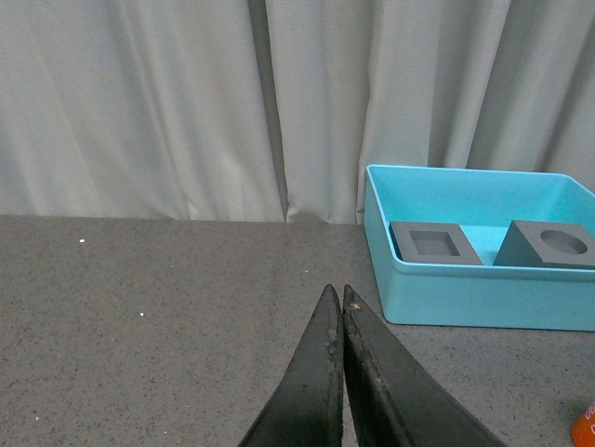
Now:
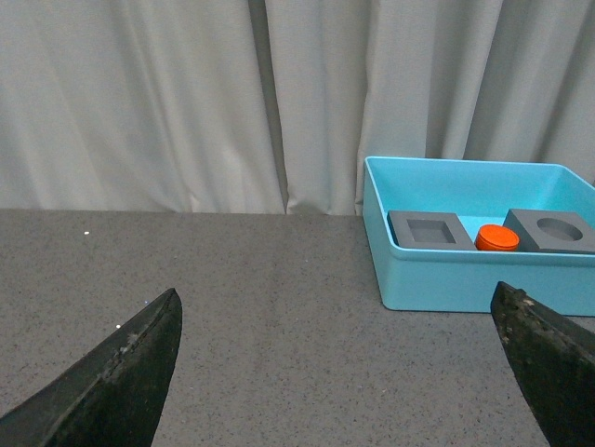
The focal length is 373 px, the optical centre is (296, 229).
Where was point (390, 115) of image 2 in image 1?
[392, 123]
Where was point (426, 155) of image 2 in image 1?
[428, 163]
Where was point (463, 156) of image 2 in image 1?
[466, 165]
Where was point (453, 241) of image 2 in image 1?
[456, 254]
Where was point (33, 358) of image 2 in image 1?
[24, 374]
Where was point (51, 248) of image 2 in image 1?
[45, 256]
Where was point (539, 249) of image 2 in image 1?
[543, 263]
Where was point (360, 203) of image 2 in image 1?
[361, 212]
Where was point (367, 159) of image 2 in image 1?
[369, 167]
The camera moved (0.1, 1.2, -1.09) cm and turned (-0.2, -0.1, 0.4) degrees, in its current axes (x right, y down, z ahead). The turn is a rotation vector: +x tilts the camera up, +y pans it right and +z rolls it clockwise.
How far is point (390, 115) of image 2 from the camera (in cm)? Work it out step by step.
Match in image 1: (392, 123)
Lens distortion: small
Without the rotation = (392, 123) rotated by (0.2, 0.1, -0.4) degrees = (392, 121)
Disparity in y = 121 - 115 = 6 px, too small to triangulate
Depth by eye: about 53.9 cm
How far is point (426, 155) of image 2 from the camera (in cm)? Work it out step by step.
Match in image 1: (428, 163)
Lens distortion: small
Without the rotation = (428, 163) rotated by (0.2, 0.1, -0.4) degrees = (428, 161)
Disparity in y = 161 - 155 = 6 px, too small to triangulate
Depth by eye: about 60.0 cm
